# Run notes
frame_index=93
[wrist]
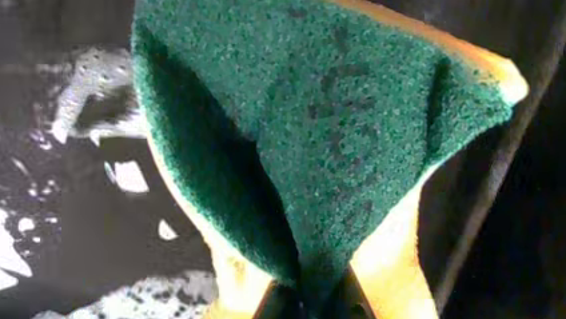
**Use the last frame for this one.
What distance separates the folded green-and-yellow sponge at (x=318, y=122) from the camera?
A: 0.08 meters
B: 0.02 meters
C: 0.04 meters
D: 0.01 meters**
A

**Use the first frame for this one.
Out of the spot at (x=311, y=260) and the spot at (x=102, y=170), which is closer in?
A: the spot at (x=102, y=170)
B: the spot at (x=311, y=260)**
B

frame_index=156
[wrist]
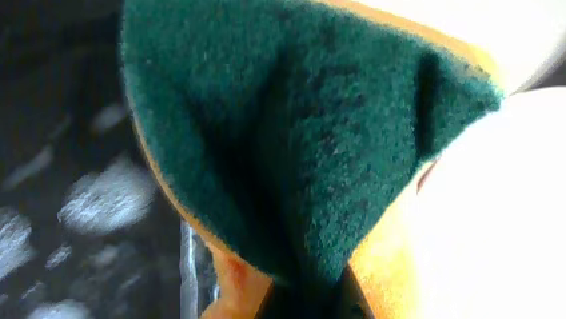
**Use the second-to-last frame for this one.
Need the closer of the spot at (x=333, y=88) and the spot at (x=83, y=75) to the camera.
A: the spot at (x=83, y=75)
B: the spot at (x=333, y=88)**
B

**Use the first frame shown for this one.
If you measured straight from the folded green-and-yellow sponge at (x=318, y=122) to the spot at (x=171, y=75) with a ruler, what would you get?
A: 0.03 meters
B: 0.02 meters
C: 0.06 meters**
A

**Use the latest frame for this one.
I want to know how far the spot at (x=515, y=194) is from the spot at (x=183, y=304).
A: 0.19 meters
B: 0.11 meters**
A

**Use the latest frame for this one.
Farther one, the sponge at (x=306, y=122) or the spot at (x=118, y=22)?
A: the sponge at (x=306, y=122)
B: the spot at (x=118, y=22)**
B

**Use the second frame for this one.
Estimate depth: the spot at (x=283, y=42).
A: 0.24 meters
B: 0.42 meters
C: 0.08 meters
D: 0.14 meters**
C

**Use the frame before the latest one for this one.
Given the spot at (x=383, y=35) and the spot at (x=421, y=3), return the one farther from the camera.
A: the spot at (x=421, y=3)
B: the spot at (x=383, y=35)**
A

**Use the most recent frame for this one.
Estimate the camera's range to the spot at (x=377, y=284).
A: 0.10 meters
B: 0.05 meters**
A

